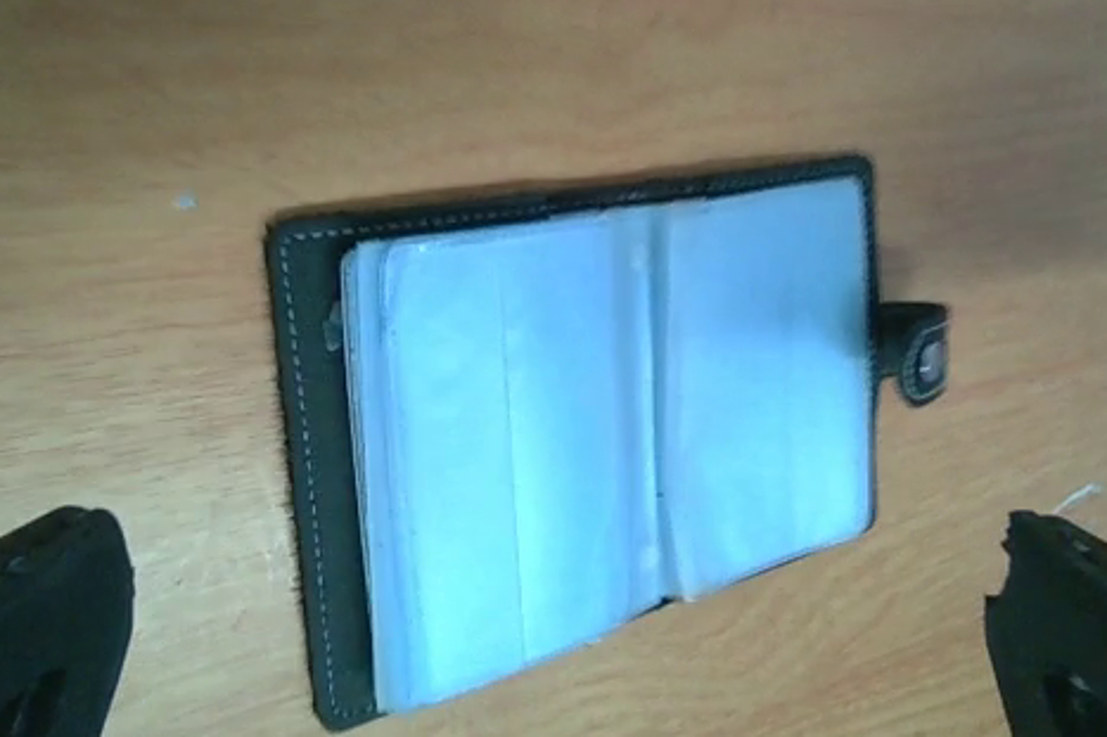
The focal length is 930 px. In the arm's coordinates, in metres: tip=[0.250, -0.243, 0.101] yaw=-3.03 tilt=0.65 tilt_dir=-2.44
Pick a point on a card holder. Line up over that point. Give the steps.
Card holder: at (309, 245)
Going straight down, the gripper lands at: (299, 371)
Gap right in the image ≈ 0.003 m
Gap up in the image ≈ 0.023 m
Image right, in the arm's axes = (cos(yaw), sin(yaw)) = (cos(-3.03), sin(-3.03)) = (-0.994, -0.111)
Image up, in the arm's axes = (-sin(yaw), cos(yaw)) = (0.111, -0.994)
Move = gap right × image right + gap up × image up = 0.003 × (-0.994, -0.111) + 0.023 × (0.111, -0.994) = (0.000, -0.023) m
New position = tip + move = (0.250, -0.243) + (0.000, -0.023) = (0.250, -0.266) m
Length of the move = √(0.000² + (-0.023)²) = 0.023 m
Lined up before moving (within 0.02 m)? 0.023 ≥ 0.02, so no
